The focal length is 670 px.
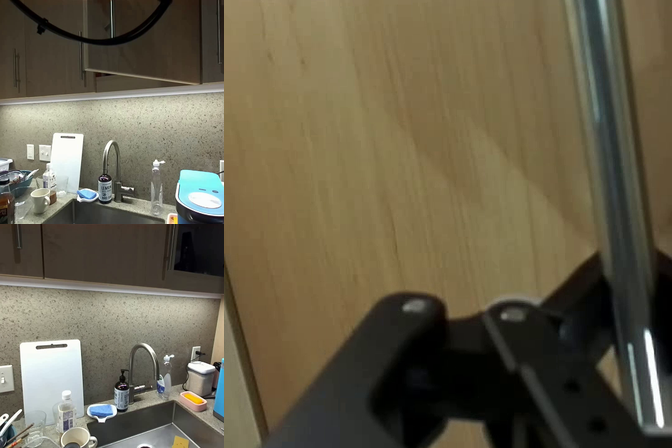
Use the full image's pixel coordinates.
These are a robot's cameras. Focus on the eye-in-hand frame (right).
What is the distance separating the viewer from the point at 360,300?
459 millimetres

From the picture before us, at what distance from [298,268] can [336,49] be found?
5.69 inches

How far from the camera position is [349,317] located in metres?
0.460

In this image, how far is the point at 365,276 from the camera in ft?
1.494

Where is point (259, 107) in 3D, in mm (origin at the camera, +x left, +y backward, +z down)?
(118, -433, -74)

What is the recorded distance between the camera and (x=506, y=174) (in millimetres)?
443

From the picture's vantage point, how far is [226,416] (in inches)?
18.15

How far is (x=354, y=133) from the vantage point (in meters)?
0.439

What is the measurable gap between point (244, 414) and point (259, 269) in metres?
0.099

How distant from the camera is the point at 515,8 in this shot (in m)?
0.424

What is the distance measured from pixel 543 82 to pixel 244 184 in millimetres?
204

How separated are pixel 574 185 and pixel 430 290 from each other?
0.399 ft

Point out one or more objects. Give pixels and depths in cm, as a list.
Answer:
- door (445,73): 43.2 cm

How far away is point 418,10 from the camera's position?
1.394 ft

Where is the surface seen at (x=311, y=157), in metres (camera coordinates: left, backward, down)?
(0.088, -0.440, -0.043)
